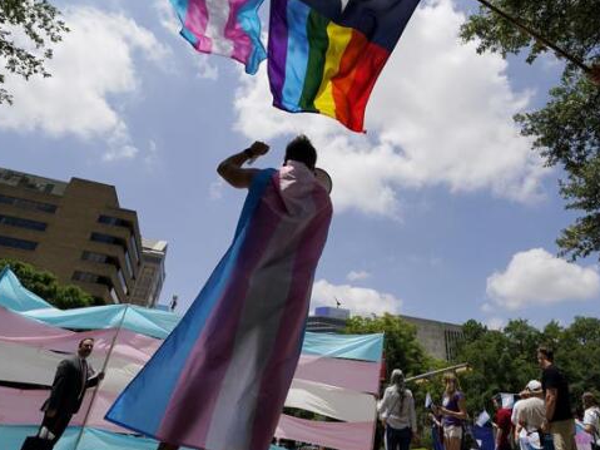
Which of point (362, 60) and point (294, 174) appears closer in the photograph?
point (294, 174)

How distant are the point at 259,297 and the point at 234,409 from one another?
0.52 meters

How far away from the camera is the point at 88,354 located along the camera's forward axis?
7188 mm

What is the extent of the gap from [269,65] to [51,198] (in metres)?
75.3

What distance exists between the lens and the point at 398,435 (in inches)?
346

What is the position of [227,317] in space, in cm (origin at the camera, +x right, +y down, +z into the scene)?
(-34, 45, 253)

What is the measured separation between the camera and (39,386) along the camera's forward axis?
791 centimetres

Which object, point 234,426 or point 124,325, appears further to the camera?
point 124,325

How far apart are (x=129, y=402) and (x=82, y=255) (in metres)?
72.6

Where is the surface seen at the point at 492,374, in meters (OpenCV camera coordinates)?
(18.45, 13.99, 45.09)

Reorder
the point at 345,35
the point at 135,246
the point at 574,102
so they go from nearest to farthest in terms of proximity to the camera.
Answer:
the point at 345,35
the point at 574,102
the point at 135,246

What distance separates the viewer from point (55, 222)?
7059 centimetres

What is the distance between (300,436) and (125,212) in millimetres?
68258

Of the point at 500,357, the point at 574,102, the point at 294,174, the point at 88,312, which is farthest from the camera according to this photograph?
the point at 500,357

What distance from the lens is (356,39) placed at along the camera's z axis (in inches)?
165

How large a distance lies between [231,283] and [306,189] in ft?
2.20

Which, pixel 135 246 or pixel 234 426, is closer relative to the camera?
pixel 234 426

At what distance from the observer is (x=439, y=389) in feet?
141

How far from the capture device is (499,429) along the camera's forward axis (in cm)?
1037

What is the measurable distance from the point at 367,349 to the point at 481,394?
40.3 m

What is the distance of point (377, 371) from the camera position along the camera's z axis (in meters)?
9.18

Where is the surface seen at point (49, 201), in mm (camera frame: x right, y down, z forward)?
(-34202, -3692, 71708)

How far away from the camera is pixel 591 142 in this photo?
40.8 ft
